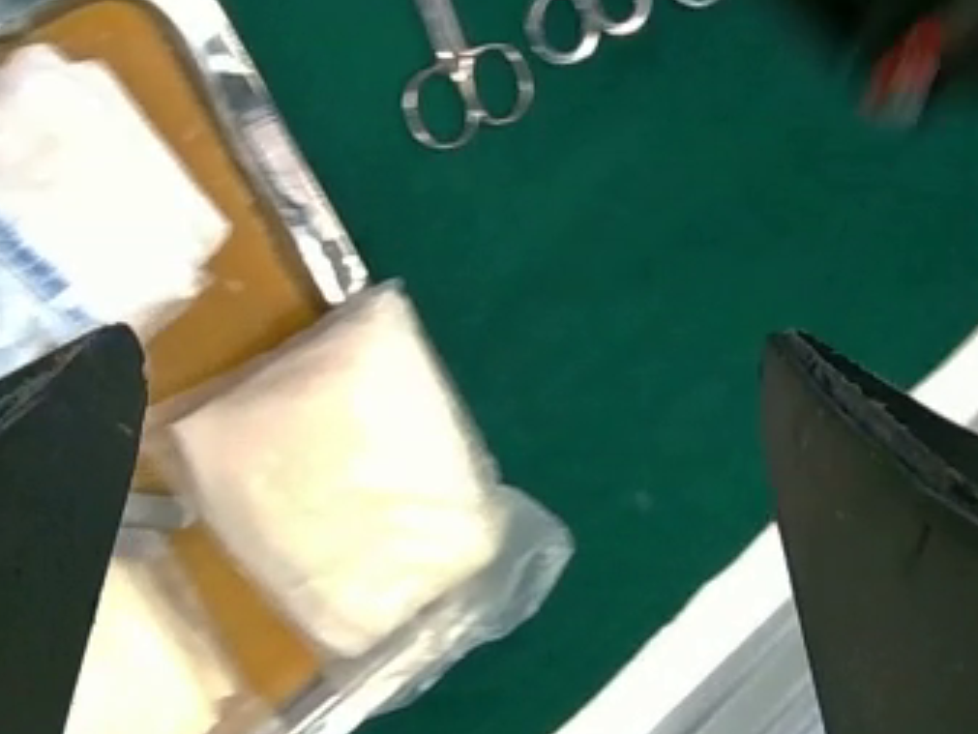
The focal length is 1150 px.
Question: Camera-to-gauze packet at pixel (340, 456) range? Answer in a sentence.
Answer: The range from the camera to the gauze packet at pixel (340, 456) is 352 mm.

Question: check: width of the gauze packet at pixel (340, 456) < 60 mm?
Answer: No.

